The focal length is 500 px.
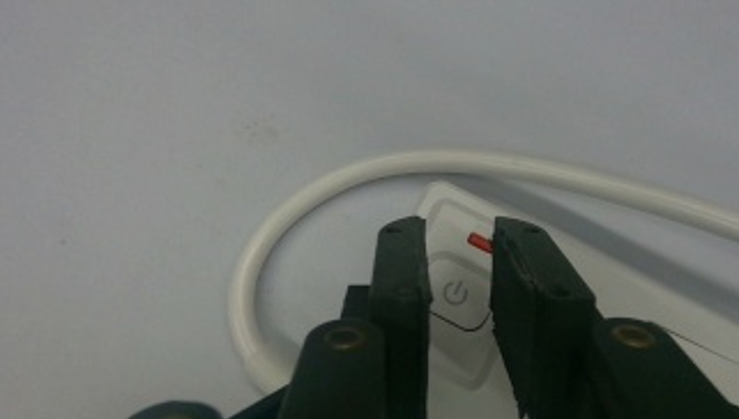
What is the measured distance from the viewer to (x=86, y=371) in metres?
0.14

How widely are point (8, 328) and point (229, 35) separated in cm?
11.0

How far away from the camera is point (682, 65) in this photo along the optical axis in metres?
0.15

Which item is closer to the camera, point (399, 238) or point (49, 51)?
point (399, 238)

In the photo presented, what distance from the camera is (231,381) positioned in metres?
0.14

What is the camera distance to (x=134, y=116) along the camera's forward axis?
168mm

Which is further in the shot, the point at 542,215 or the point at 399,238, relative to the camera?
the point at 542,215

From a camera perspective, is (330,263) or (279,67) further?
(279,67)

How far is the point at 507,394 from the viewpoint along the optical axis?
0.11 m

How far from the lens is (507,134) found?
0.15 m

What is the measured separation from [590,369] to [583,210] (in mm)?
87

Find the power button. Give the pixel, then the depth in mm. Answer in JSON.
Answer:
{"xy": [456, 298], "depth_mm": 112}

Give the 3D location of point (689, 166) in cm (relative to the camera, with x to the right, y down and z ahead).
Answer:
(9.7, -1.3, 14.4)

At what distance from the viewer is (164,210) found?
0.515 feet

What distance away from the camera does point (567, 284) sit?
73mm

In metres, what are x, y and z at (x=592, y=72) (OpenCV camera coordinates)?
(0.072, -0.044, 0.156)

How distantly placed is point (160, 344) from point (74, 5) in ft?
0.40

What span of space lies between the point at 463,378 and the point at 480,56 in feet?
0.34
